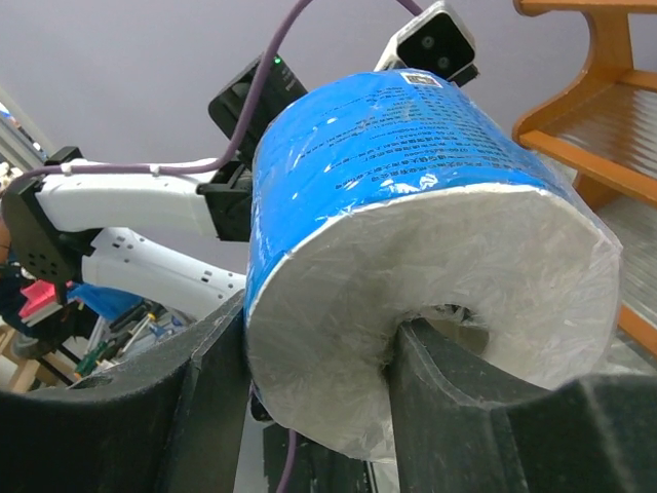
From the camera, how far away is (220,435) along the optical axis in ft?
0.333

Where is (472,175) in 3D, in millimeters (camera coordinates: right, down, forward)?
(34, -17, 103)

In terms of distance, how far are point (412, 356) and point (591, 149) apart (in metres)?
0.427

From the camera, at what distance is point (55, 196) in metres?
0.424

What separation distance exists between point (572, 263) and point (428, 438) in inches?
2.53

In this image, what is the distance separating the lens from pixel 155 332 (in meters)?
0.902

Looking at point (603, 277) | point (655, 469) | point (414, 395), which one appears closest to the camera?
point (655, 469)

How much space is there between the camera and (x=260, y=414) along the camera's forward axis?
1.923ft

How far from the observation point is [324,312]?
0.115 meters

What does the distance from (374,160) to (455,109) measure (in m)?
0.044

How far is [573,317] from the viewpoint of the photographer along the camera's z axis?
0.120 m

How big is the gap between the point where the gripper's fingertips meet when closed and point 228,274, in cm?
38.4

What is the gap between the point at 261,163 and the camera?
0.160 m

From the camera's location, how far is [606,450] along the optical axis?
3.1cm

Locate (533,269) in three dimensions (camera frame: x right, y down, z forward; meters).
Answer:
(0.052, 0.006, 0.112)

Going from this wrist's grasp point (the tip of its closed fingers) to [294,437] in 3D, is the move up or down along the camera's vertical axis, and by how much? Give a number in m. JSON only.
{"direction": "down", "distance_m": 0.184}

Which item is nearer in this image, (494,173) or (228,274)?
(494,173)

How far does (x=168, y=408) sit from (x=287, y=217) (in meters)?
0.058

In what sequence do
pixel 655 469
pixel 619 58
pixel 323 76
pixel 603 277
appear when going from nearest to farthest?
pixel 655 469
pixel 603 277
pixel 619 58
pixel 323 76

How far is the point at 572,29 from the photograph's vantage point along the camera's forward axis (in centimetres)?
68.5

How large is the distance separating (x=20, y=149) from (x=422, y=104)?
73.9cm

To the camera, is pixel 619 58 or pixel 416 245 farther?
pixel 619 58

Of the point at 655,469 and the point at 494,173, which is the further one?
the point at 494,173

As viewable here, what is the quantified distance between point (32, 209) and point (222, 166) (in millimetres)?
190

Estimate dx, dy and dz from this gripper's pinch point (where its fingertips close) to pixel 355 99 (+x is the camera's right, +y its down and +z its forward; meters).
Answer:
(0.012, -0.068, 0.000)

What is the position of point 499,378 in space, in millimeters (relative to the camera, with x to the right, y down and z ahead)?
(30, 23, 76)

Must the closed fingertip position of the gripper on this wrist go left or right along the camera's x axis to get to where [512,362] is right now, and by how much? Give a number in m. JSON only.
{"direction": "right", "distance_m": 0.056}
